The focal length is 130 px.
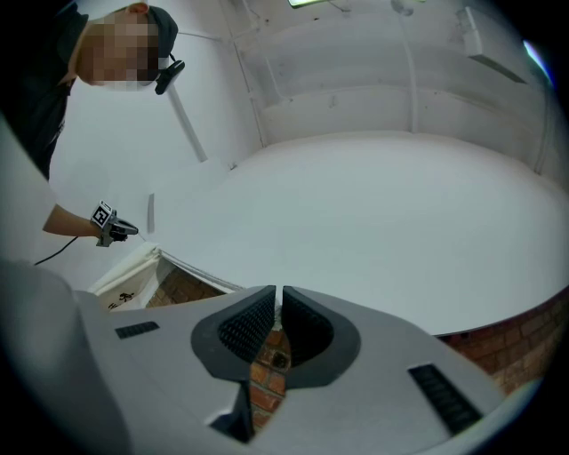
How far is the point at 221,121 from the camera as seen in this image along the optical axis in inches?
40.92

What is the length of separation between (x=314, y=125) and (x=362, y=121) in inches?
21.30

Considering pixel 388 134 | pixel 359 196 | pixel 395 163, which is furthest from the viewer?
pixel 388 134

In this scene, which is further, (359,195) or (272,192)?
(272,192)

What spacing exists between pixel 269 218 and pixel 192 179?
0.714m

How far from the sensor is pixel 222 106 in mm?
1011

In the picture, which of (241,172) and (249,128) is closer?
(241,172)

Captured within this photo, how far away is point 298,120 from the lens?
1.359 m

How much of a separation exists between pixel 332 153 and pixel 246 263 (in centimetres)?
84.6

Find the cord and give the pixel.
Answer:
(199, 273)

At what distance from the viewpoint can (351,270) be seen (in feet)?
0.830

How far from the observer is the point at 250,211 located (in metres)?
0.532

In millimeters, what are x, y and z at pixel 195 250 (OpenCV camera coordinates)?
(-327, 101, 450)

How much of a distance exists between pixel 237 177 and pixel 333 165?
677mm

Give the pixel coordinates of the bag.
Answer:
[133, 266]

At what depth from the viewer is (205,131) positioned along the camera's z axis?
912 mm

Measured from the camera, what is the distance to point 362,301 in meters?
0.203

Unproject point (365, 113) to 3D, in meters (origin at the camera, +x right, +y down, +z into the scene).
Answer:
(0.884, -1.162, 1.042)

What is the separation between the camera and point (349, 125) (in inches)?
47.14
